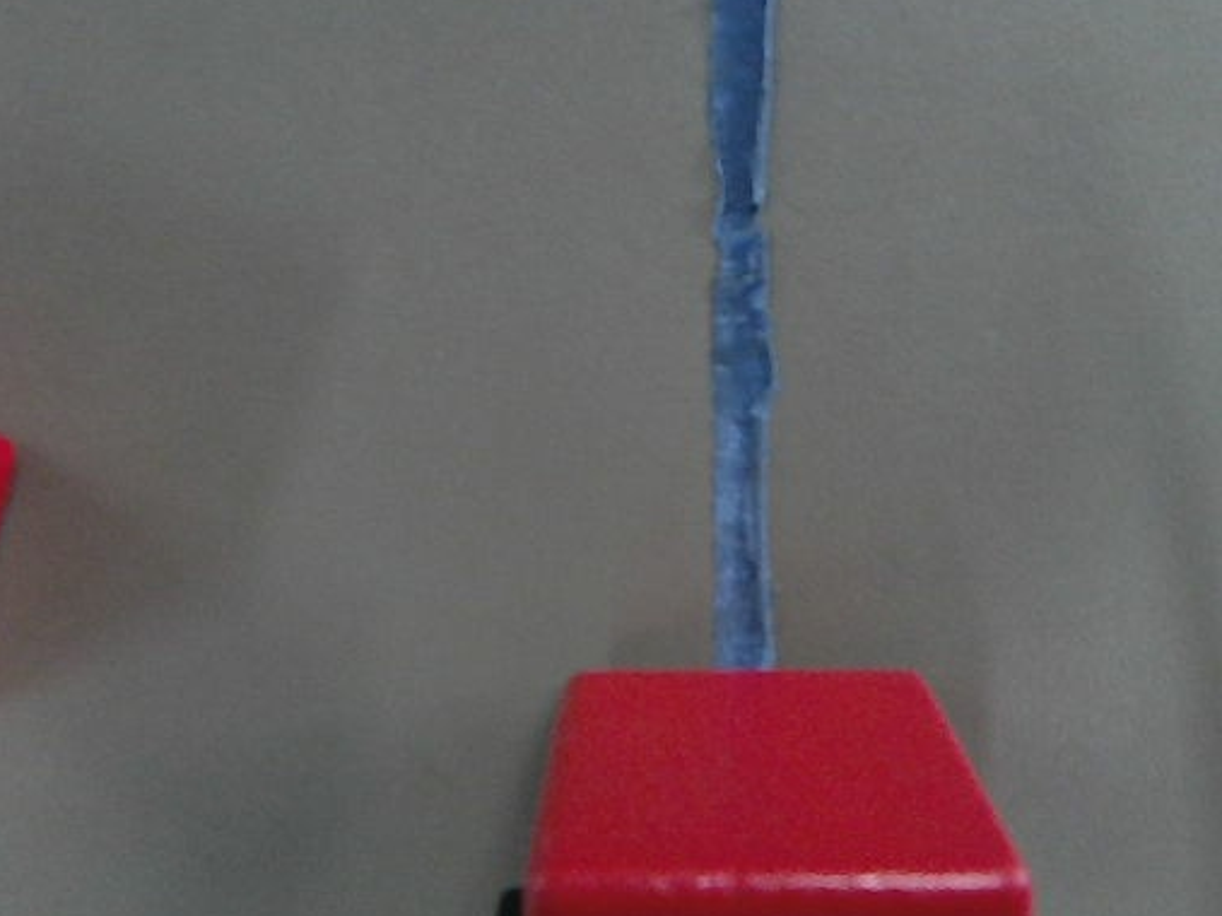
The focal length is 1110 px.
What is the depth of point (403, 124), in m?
0.158
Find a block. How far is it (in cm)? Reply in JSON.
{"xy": [786, 799], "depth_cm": 11.7}
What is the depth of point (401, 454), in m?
0.161
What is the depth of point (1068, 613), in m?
0.160
